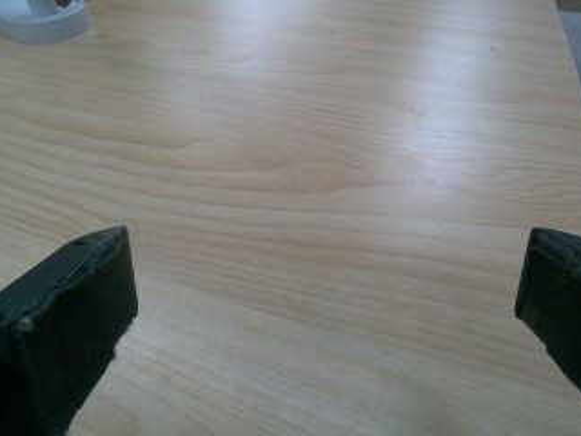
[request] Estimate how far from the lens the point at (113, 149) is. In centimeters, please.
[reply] 20.3
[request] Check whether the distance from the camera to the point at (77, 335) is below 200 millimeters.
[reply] yes
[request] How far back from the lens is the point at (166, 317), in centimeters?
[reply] 13.6
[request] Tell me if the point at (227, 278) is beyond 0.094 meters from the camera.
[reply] yes
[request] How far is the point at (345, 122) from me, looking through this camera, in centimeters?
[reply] 21.9
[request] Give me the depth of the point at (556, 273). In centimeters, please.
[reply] 7.7
